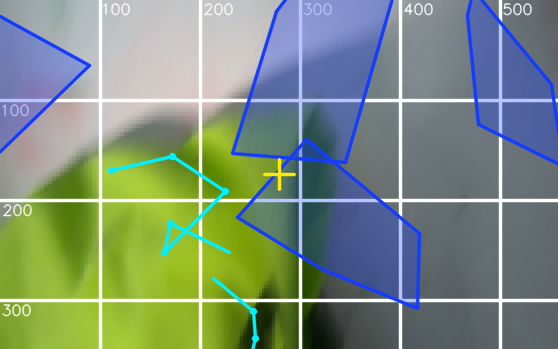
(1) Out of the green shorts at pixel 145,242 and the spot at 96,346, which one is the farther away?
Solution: I'd go with the spot at 96,346.
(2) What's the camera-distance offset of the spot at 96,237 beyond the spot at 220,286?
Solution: Close to 3.0 cm.
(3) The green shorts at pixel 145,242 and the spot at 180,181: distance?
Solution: Around 3.7 cm, point to point.
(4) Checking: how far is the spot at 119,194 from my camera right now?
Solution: It's about 13.4 cm away.
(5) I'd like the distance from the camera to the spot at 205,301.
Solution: The depth is 11.1 cm.
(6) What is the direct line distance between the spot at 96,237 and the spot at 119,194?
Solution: About 3.0 cm apart.
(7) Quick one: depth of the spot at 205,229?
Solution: The depth is 10.8 cm.
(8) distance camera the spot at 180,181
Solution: Somewhere near 11.1 cm.
